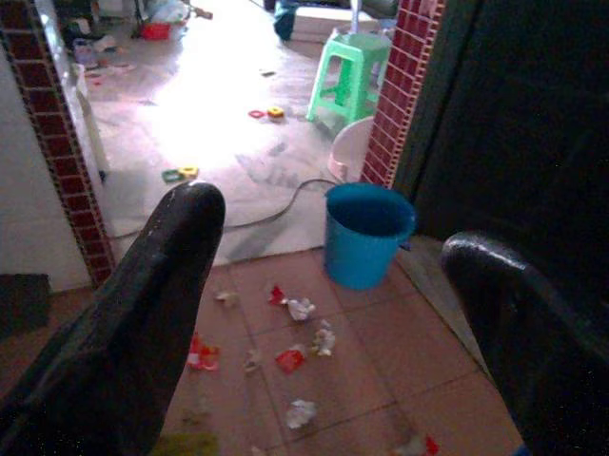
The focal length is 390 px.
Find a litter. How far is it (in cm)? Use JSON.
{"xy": [301, 412], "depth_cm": 88.0}
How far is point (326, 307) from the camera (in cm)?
113.8
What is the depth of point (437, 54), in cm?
105.5
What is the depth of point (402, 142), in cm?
122.1
